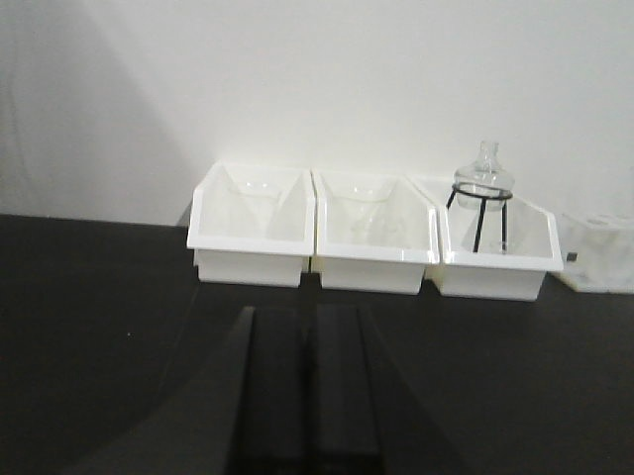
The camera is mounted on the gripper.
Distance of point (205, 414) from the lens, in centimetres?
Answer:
7.4 cm.
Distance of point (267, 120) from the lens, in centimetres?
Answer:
75.5 cm.
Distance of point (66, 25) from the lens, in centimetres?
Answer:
69.8 cm.
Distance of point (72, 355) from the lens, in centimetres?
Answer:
44.4 cm.
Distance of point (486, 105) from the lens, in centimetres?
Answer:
76.2 cm.
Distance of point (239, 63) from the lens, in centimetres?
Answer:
72.4 cm.
